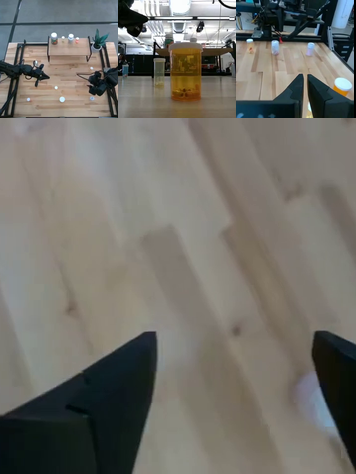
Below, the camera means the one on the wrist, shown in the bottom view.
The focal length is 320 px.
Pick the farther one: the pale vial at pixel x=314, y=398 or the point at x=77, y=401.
The pale vial at pixel x=314, y=398
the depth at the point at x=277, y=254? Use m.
0.23 meters
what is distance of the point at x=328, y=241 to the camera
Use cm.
23 centimeters
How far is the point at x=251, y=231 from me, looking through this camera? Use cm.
24 centimeters
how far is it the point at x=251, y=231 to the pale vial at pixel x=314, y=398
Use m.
0.13 meters
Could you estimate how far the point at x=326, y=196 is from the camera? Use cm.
24 centimeters
